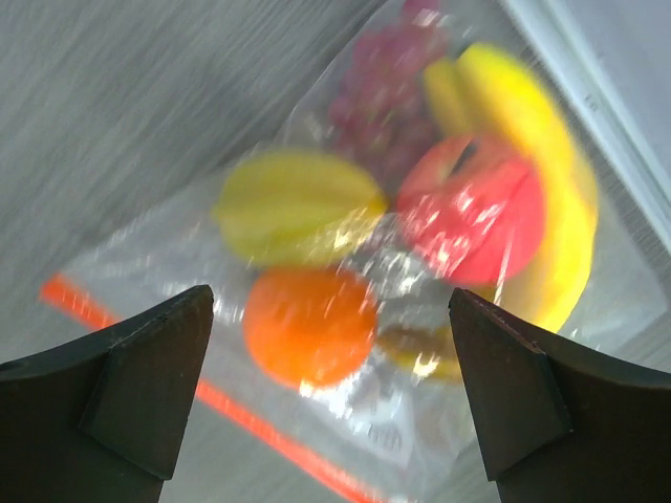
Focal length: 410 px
1. Tell me whether the jaws would still fall short of the zip-top bag seen at column 346, row 246 once pushed 0.02 metres along their axis. Write 1 for yes and 0 for no.
1
